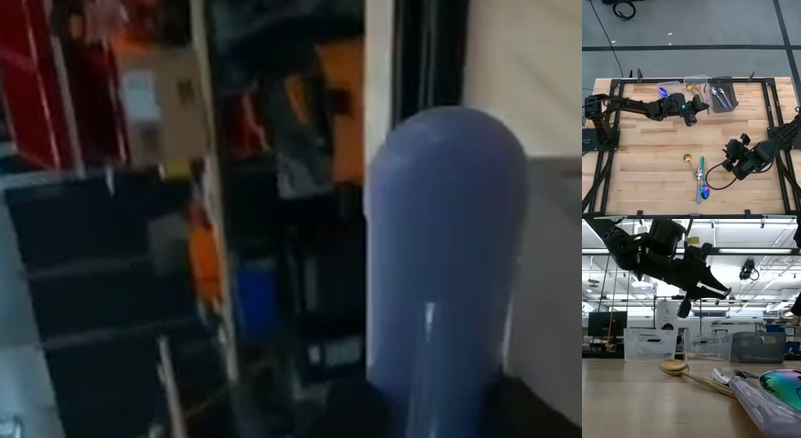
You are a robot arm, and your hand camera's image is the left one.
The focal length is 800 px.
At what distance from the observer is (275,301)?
325.9 cm

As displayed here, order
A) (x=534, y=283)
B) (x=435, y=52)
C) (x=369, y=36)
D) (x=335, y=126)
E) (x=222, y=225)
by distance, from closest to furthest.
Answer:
1. (x=534, y=283)
2. (x=435, y=52)
3. (x=369, y=36)
4. (x=335, y=126)
5. (x=222, y=225)

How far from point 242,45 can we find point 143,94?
397 millimetres

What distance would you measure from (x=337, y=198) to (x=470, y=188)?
284.2 centimetres

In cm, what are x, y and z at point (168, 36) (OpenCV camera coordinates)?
(-37.3, -56.4, 257.6)

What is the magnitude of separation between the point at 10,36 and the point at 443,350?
4011mm

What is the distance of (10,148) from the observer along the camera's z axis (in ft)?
13.716

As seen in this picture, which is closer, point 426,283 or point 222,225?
point 426,283

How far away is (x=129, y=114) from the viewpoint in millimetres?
2489

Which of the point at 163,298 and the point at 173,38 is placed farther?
the point at 163,298

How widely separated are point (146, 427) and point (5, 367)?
890 millimetres

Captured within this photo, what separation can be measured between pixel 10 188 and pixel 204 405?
153.1 centimetres

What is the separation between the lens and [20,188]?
4.314 m

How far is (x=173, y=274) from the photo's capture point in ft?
10.669

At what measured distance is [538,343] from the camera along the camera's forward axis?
34.1 centimetres

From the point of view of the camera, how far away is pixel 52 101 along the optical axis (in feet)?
12.930

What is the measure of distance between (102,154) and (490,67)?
377.6cm

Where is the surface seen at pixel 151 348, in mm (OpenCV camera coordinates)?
(-804, 757, 4696)

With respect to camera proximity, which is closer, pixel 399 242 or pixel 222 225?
pixel 399 242

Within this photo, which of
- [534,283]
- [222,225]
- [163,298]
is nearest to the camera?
[534,283]

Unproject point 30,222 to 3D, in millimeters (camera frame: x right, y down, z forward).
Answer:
(-1374, 29, 4406)

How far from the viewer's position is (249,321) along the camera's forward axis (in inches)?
128.79

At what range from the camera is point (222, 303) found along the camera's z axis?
9.800 feet
